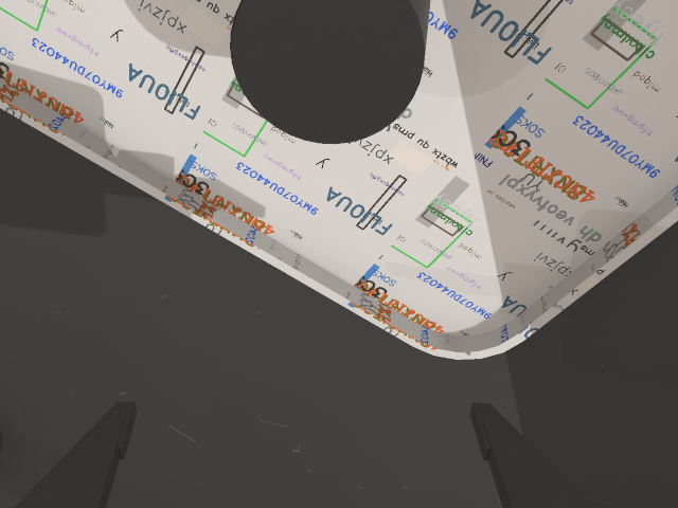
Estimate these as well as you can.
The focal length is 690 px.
Range to the tray at 420,203? approx. 21.2 cm
What's the depth of the spot at pixel 313,69 in this frame? approx. 14.7 cm
From this vantage point, how far off is the cylinder at 329,64? approx. 14.6 cm
Depth of the spot at pixel 2,449 minus depth of the spot at pixel 236,386? approx. 5.6 cm
Distance of the spot at pixel 500,211 relative to the cylinder at 329,64? approx. 8.6 cm
Is the spot at pixel 500,211 further away from the camera than the spot at pixel 179,461? no
Not the pixel distance, the real one: how far is the tray at 420,203 from the spot at pixel 2,449? approx. 25.8 cm
Quick check: how far is the spot at pixel 10,33 from the spot at pixel 179,461? approx. 20.7 cm
